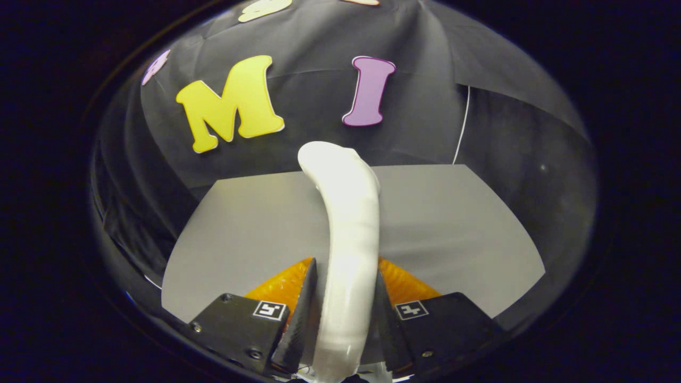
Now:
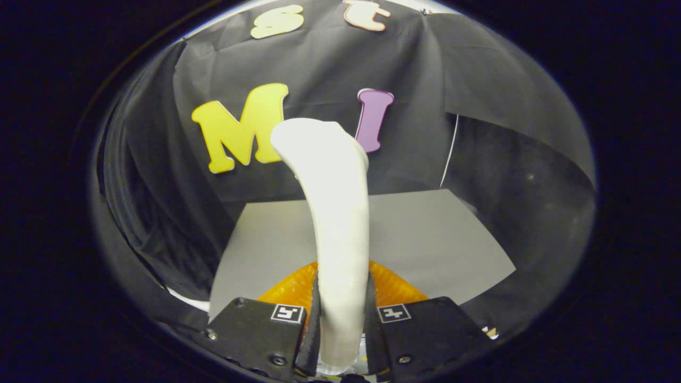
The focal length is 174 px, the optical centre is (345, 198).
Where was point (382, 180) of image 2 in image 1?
[387, 155]
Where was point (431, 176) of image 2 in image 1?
[443, 152]
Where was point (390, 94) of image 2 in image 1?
[391, 63]
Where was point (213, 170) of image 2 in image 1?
[196, 150]
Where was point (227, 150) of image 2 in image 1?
[210, 127]
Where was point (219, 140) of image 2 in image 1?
[202, 118]
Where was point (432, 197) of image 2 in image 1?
[445, 172]
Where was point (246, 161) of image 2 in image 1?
[229, 138]
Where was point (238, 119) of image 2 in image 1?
[220, 94]
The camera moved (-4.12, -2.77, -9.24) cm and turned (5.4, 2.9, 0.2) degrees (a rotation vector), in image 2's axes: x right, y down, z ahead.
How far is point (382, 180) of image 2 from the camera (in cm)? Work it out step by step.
In image 1: (387, 155)
Lens distortion: too large to triangulate
Depth by eye ≈ 78.8 cm
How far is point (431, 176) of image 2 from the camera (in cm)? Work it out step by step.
In image 1: (443, 152)
Lens distortion: too large to triangulate
Depth by eye ≈ 74.7 cm
